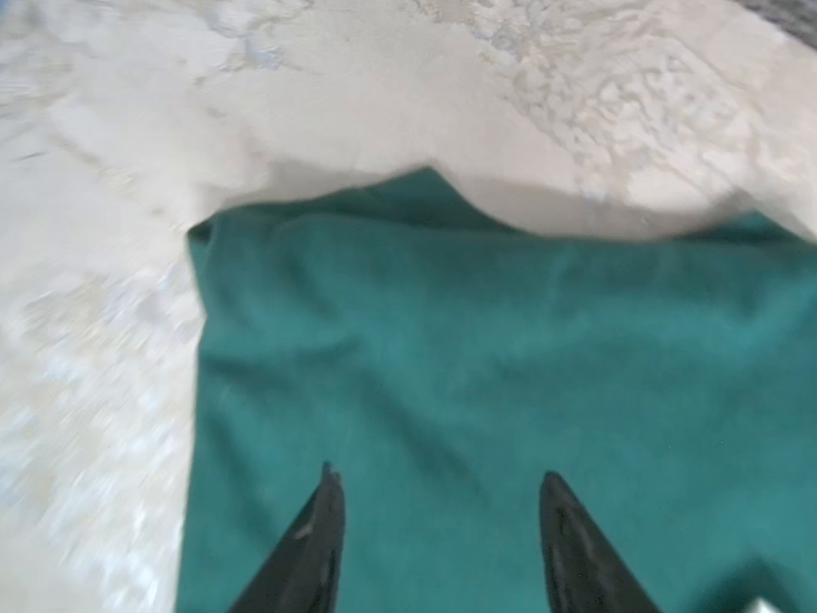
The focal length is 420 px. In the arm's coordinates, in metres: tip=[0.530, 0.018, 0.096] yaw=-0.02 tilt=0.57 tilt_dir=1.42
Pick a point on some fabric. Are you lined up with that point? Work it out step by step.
Fabric: at (446, 352)
Spot straight below the gripper: (426, 418)
Offset right in the image ≈ 0.007 m
Offset up in the image ≈ 0.023 m
Image right, in the arm's axes = (cos(yaw), sin(yaw)) = (cos(-0.02), sin(-0.02)) = (1.000, -0.020)
Image up, in the arm's axes = (-sin(yaw), cos(yaw)) = (0.020, 1.000)
Move = offset right × image right + offset up × image up = 0.007 × (1.000, -0.020) + 0.023 × (0.020, 1.000) = (0.007, 0.023) m
Goal = tip + move = (0.530, 0.018) + (0.007, 0.023) = (0.537, 0.041) m
Length of the move = √(0.007² + 0.023²) = 0.024 m
Lined up (within 0.02 m)? 0.024 ≥ 0.02, so no
